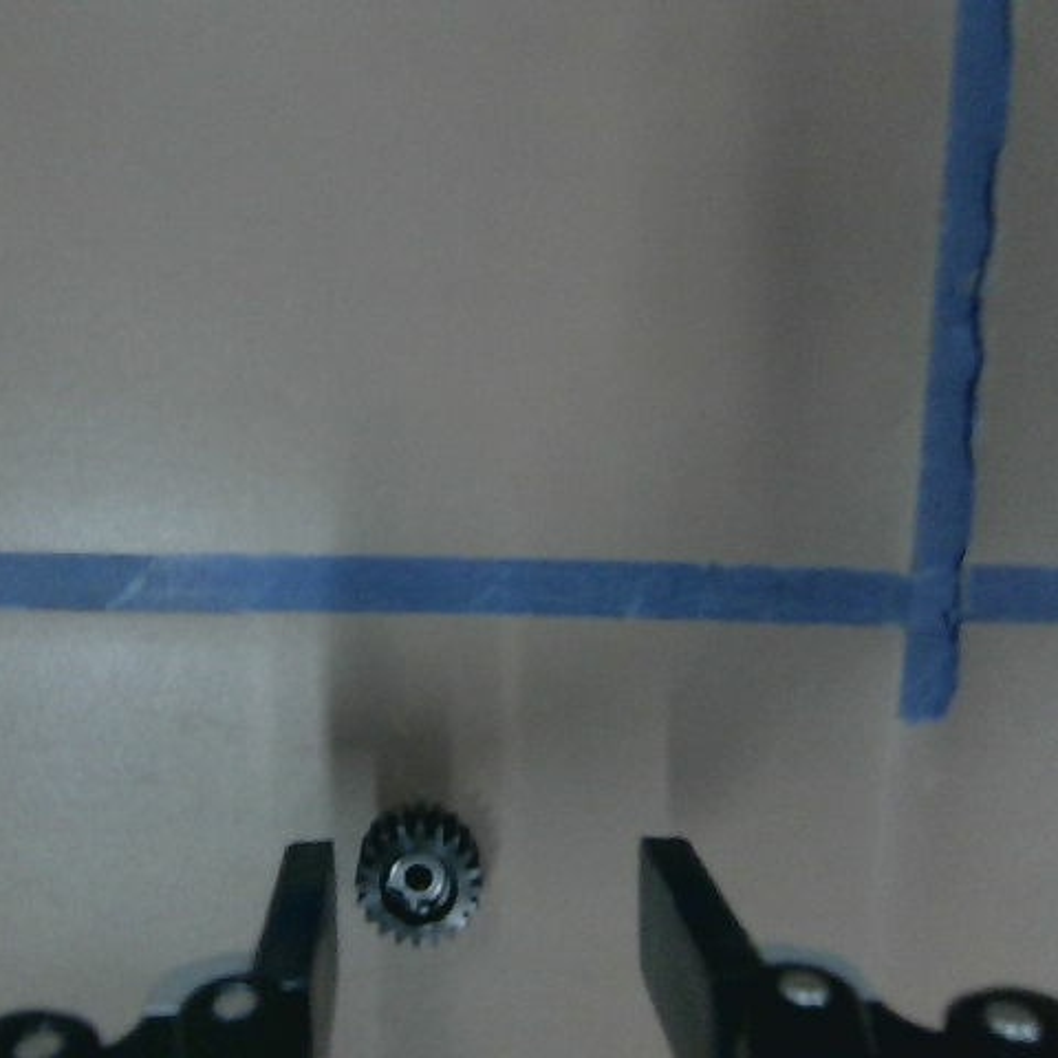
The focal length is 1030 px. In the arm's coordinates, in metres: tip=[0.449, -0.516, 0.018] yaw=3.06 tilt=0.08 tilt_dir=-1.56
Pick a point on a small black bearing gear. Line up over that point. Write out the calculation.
Small black bearing gear: at (417, 869)
Spot straight below the gripper: (479, 856)
Gap right in the picture: about -0.010 m
Gap up in the picture: about -0.002 m
Picture right, in the arm's axes = (cos(yaw), sin(yaw)) = (cos(3.06), sin(3.06)) = (-0.997, 0.082)
Picture up, in the arm's axes = (-sin(yaw), cos(yaw)) = (-0.082, -0.997)
Move = gap right * picture right + gap up * picture up = -0.010 * (-0.997, 0.082) + (-0.002) * (-0.082, -0.997) = (0.010, 0.001) m
Goal = tip + move = (0.449, -0.516) + (0.010, 0.001) = (0.459, -0.515) m
Distance to move = sqrt(0.010^2 + 0.001^2) = 0.010 m
Already lined up (within 0.02 m)? 0.010 < 0.02, so yes
